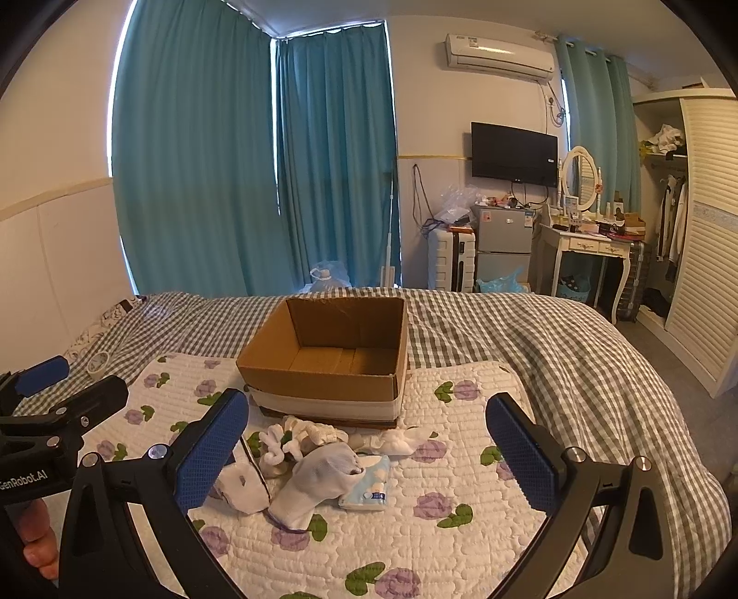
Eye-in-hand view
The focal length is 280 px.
> Let me check the distance from the surface at (350, 81) to the surface at (247, 81). In metres, please. Number only.
0.82
> Checking: how far is the surface at (355, 531) from my camera right now in metres? Number only.
0.24
> Tell me how far into the scene the surface at (551, 283) sits, measured from the camera. In metres, please. Number only.
1.81
> Find which of the surface at (383, 335) and the surface at (233, 140) lies farther from the camera.
surface at (233, 140)
> I'm trying to tell which is farther from the camera, the surface at (350, 81) or the surface at (247, 81).
surface at (350, 81)
> Compute the depth of the surface at (599, 411) in camera coordinates. In metres, please. Number only.
0.30
> Find the real distance, not the image one, between the surface at (355, 531) and the surface at (383, 335). In metres, please. Number only.
0.33
> Any idea how far the surface at (233, 140) is from the surface at (599, 411) in metres? Number only.
1.98
